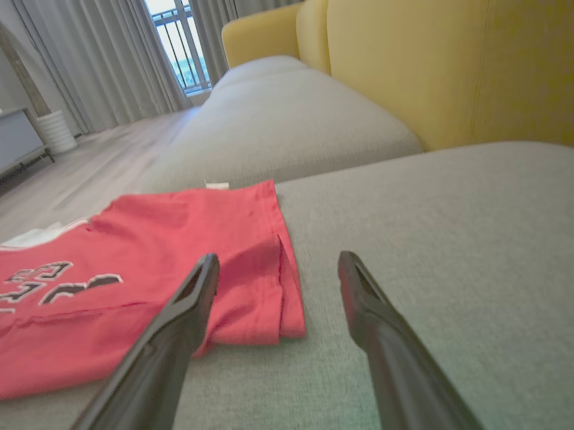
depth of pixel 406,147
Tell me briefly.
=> Depth: 54 centimetres.
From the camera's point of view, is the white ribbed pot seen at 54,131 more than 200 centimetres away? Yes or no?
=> Yes.
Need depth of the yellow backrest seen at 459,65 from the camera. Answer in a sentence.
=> I'd say 46 centimetres.
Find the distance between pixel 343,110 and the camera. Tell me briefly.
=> Looks like 66 centimetres.
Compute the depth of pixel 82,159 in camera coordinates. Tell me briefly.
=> Somewhere near 242 centimetres.
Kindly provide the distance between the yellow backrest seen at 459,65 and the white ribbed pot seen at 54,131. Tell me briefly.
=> Best guess: 335 centimetres.
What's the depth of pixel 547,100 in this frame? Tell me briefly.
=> 44 centimetres or so.
